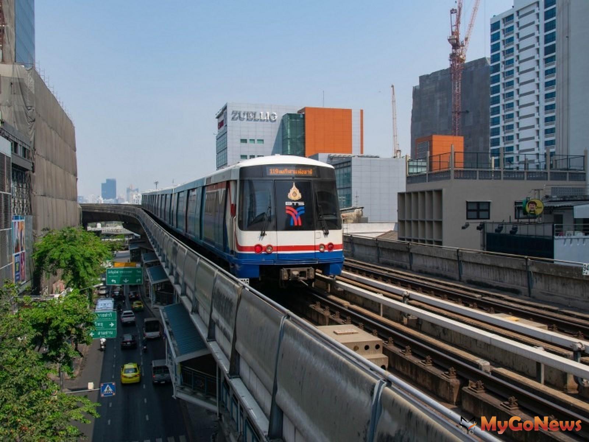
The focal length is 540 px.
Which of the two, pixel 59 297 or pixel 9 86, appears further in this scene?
pixel 9 86

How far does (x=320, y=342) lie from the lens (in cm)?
504

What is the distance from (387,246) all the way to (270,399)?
16928 mm

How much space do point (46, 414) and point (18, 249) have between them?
2015cm

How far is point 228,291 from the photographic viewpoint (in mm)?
9031

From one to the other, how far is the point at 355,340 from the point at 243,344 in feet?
5.48

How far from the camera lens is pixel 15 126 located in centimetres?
3450

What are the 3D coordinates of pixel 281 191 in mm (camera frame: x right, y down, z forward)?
(-308, -680, 12461)

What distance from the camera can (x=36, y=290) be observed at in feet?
121

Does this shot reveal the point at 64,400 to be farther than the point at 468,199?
No

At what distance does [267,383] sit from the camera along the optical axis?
6.52 m

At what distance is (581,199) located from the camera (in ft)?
88.0

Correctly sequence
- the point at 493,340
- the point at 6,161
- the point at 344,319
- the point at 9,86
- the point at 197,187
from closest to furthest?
1. the point at 493,340
2. the point at 344,319
3. the point at 197,187
4. the point at 6,161
5. the point at 9,86

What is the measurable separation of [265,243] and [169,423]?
16283 mm

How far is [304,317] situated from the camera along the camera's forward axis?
1290 cm

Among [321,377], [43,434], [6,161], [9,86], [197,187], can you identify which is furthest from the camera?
[9,86]

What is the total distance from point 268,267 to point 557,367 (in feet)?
22.9

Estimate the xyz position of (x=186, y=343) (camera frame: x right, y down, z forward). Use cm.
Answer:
(-279, 314, 1395)

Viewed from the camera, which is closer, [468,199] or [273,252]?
[273,252]

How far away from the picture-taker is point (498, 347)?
331 inches

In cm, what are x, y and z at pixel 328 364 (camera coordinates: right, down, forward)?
(30, 125, 475)

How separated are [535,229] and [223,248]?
51.5 ft

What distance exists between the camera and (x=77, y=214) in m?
60.2
